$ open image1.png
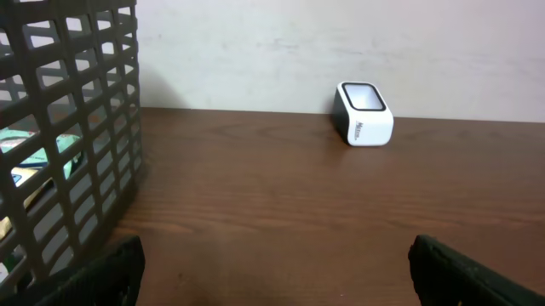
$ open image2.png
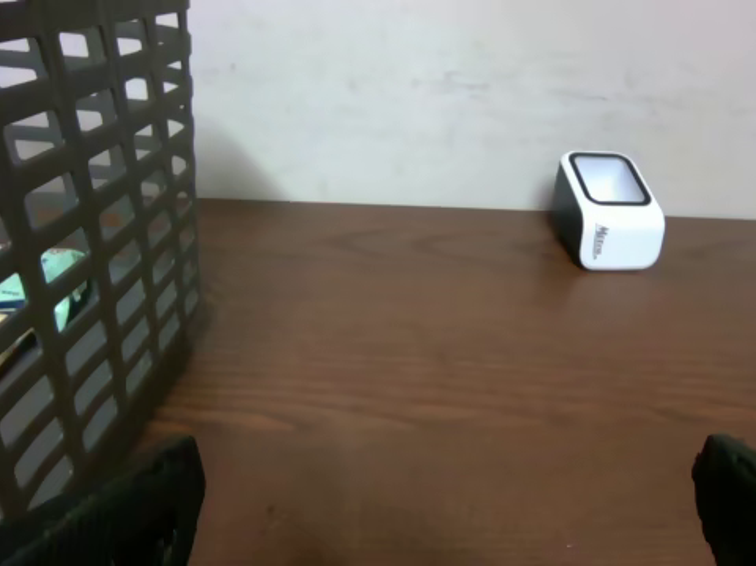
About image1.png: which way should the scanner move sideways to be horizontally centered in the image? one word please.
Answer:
left
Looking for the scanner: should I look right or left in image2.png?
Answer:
right
